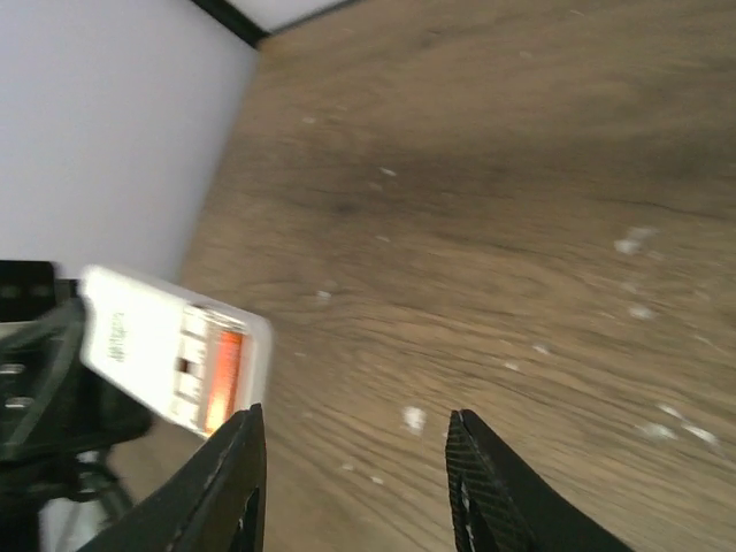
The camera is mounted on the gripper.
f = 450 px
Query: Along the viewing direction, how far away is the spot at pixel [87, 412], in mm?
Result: Approx. 253 mm.
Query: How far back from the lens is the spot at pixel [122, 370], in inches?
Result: Approx. 8.0 in.
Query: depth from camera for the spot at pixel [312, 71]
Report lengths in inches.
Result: Approx. 23.8 in.
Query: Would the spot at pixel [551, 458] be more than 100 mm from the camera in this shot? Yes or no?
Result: Yes.
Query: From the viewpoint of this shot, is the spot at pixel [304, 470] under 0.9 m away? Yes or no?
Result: Yes.
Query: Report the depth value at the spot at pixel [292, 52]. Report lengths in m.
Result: Approx. 0.660 m.
